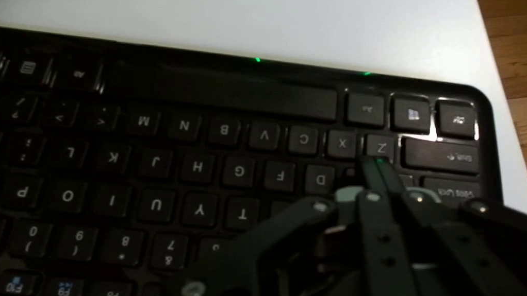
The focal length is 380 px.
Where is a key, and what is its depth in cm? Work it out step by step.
Position in the image: (31, 232)
Edges: (10, 236), (48, 242)
Size in pixels = √((48 - 10)² + (242 - 236)²) = 38 px
Physical size ≈ 1.5 cm
Distance from the camera = focal length · physical size / size in pixels = 380 · 1.5 / 38 = 15.0 cm
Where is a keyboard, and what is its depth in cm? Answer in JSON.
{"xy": [146, 146], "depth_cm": 17.5}
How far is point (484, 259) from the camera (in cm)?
9.0
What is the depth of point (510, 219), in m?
0.11
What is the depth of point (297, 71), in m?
0.20
